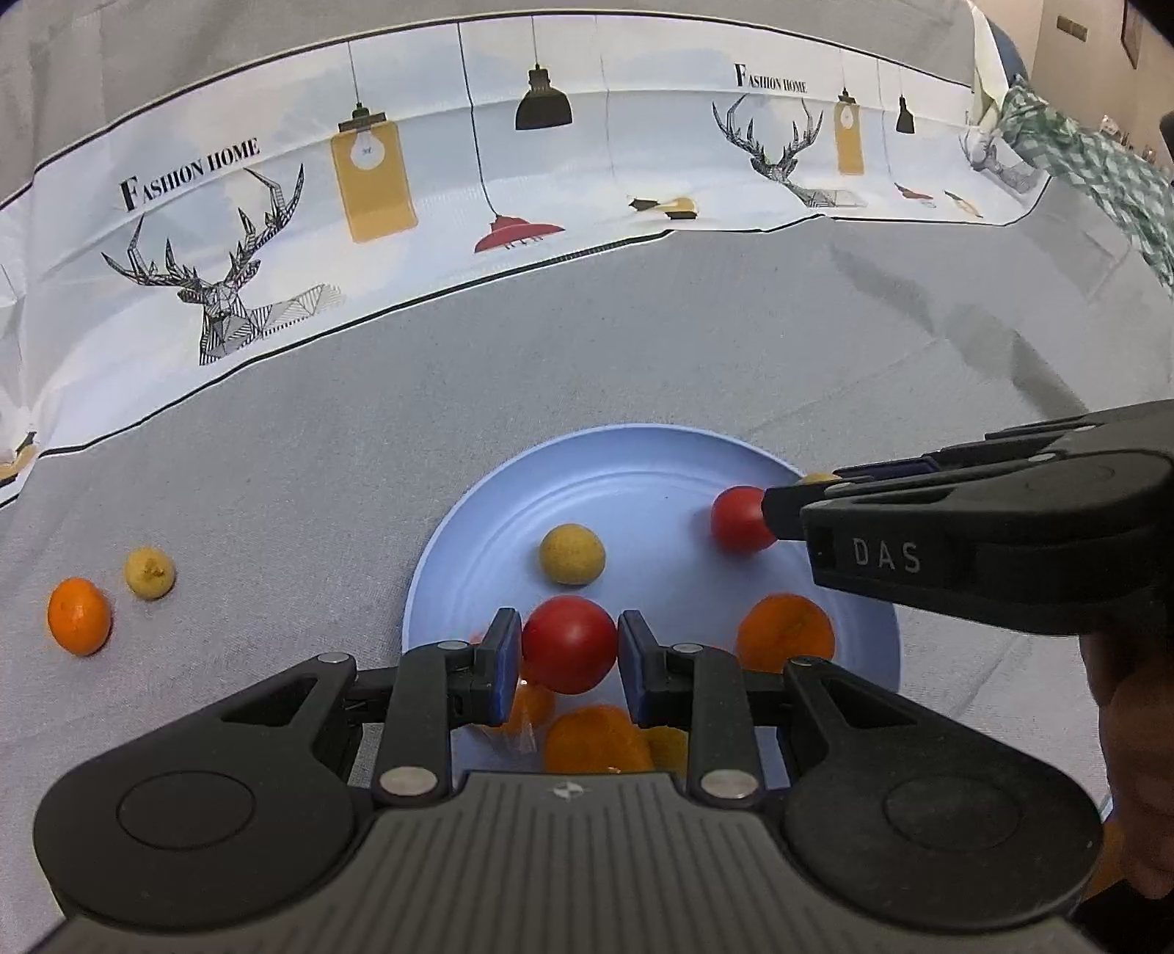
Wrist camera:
In image coordinates, must the blue plate at (x=642, y=485) move up or down to reach the red fruit at (x=569, y=637)? Return JSON.
Answer: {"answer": "down"}
With the red fruit at (x=569, y=637) as the destination, does the blue plate at (x=642, y=485) travel closer to the camera or farther from the camera? Return JSON.
Answer: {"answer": "closer"}
Is the lemon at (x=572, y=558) too wide for the robot's fingers, which open to 6 cm? Return JSON.
Answer: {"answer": false}
Toward which side of the frame must the orange at (x=784, y=627) be moved to get to the red fruit at (x=569, y=637)? Say left or right. Return JSON.
Answer: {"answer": "left"}
Someone wants to drag the orange at (x=784, y=627) to the lemon. Do they drag it right or left in the picture? Return JSON.
Answer: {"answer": "left"}
